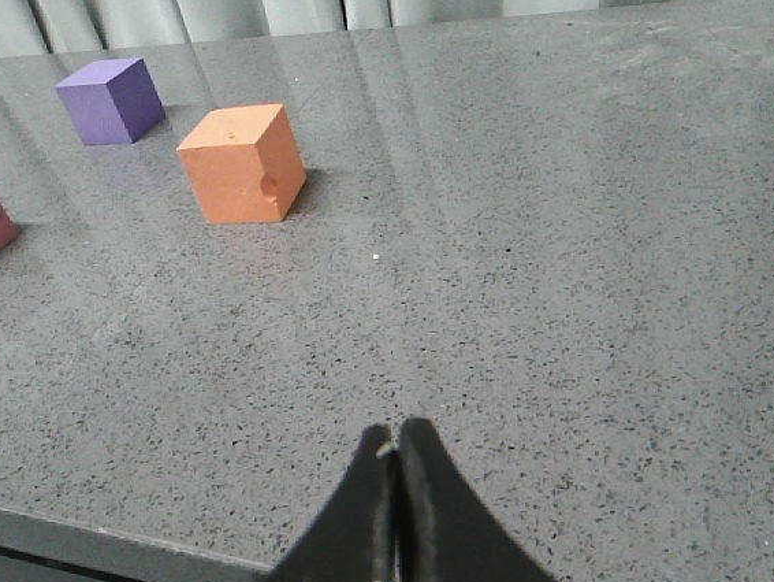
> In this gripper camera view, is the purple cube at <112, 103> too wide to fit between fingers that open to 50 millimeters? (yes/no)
Yes
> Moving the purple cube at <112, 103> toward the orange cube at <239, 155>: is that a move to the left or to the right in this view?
Right
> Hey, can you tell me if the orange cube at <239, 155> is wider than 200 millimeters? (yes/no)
No
